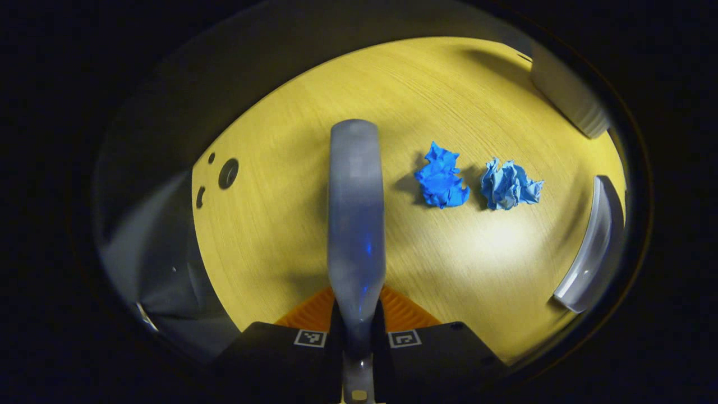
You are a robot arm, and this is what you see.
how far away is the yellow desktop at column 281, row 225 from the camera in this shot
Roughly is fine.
About 17 cm.

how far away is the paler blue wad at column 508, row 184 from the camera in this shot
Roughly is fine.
About 10 cm.

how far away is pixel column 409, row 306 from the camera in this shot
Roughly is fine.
About 10 cm.

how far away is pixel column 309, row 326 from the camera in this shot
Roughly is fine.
About 8 cm.

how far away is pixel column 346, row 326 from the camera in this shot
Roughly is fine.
About 9 cm.

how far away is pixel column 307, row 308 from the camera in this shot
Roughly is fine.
About 10 cm.

